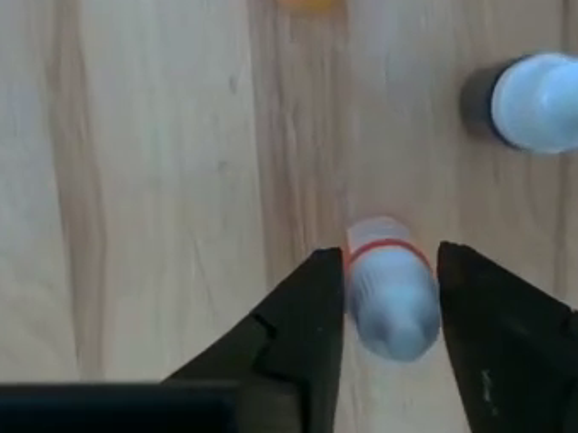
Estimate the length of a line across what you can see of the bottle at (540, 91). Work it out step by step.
Actual size ≈ 1.7 cm
Edges: (540, 53), (540, 152)
Size in pixels = 152 − 53 = 99 px
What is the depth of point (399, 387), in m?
0.134
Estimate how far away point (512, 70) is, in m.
0.097
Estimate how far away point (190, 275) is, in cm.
12.9
